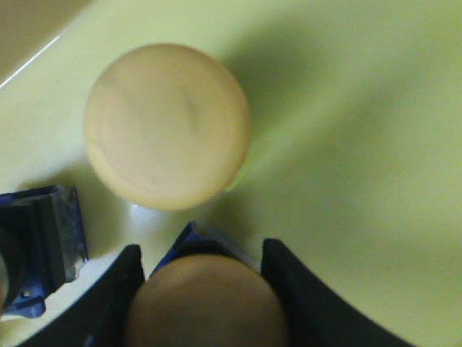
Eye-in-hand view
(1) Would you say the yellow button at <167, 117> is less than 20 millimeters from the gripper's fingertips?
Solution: No
